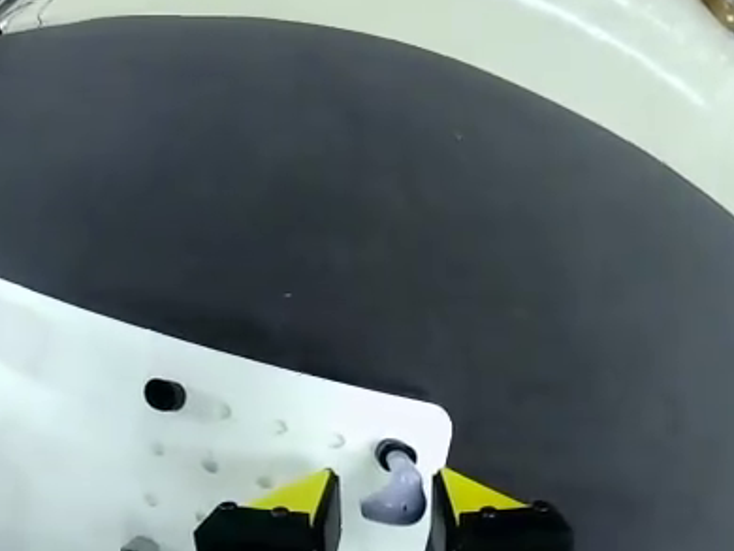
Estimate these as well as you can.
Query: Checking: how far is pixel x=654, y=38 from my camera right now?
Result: That's 28.6 cm.
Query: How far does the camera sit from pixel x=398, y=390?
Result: 13.9 cm from the camera.
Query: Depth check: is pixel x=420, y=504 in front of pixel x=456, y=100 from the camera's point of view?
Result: Yes.
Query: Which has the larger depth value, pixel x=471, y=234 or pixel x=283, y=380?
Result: The more distant is pixel x=471, y=234.
